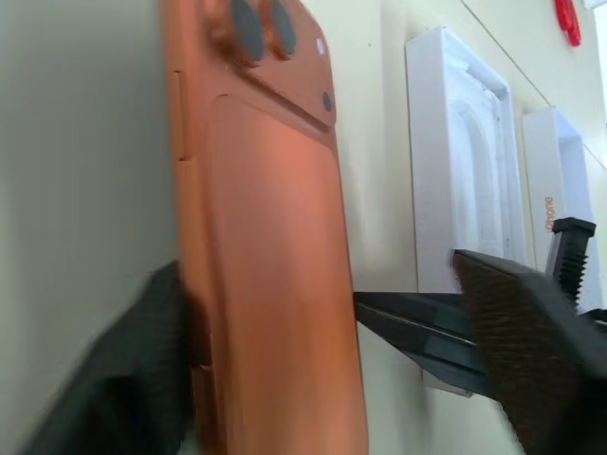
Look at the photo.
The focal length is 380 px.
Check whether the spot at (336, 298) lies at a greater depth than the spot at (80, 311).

yes

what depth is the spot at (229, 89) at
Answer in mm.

roughly 86mm

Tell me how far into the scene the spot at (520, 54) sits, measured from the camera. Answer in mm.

roughly 352mm

